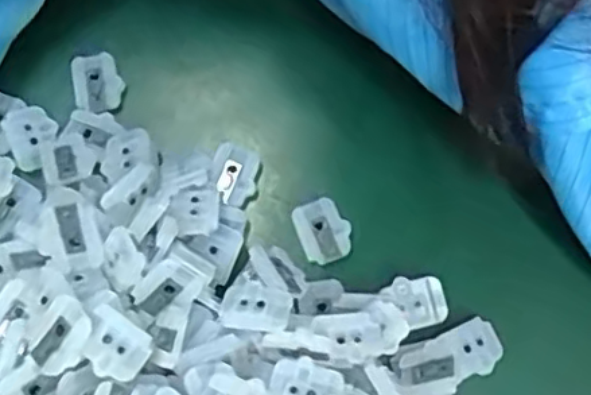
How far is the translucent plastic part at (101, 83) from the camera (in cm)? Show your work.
Endpoints: (98, 52), (98, 114)
Physical span ≈ 2.2 cm
Apparent span = 114 - 52 = 62 px
Focal length ≈ 750 px
Distance from the camera = focal length · physical span / apparent span = 750 · 2.2 / 62 = 26.6 cm
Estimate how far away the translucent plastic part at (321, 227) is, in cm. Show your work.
Endpoints: (312, 201), (336, 262)
Physical span ≈ 2.2 cm
Apparent span = √((336 - 312)² + (262 - 201)²) = 66 px
Distance from the camera = focal length · physical span / apparent span = 750 · 2.2 / 66 = 25.0 cm
